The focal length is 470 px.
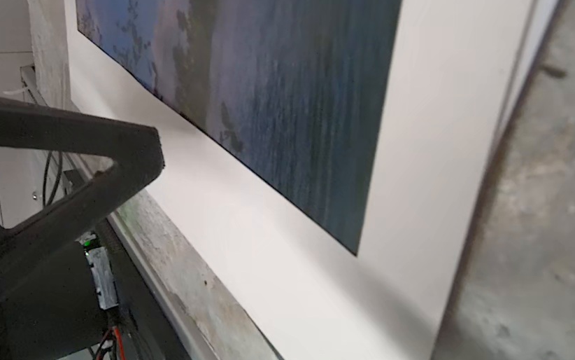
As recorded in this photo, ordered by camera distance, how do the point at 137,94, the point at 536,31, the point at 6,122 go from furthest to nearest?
the point at 137,94, the point at 6,122, the point at 536,31

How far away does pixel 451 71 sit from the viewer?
8.7cm

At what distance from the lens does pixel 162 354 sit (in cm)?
23.2

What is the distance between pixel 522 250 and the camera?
8.3cm

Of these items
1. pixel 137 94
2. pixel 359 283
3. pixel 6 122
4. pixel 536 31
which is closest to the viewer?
pixel 536 31

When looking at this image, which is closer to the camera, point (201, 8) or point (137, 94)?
point (201, 8)

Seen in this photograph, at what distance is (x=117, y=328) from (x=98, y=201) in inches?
6.01

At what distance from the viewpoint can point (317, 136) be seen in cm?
12.3

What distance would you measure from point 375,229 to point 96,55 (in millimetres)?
228

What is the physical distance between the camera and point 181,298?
0.771 ft

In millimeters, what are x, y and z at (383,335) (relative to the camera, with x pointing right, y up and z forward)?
(24, -36, 116)

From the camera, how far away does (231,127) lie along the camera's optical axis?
0.159 meters

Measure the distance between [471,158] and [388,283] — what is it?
37mm

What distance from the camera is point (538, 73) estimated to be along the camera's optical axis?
75 millimetres

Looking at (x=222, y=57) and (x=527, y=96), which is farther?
(x=222, y=57)

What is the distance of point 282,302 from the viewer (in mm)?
151

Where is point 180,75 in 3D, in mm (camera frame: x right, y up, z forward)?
(-43, 38, 186)

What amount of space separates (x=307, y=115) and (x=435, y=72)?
0.042 m

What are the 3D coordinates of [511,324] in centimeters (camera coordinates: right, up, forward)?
(4.2, -2.5, 8.7)

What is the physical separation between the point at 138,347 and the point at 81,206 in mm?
134

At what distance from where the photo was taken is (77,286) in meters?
0.292

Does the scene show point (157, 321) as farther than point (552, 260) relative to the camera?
Yes
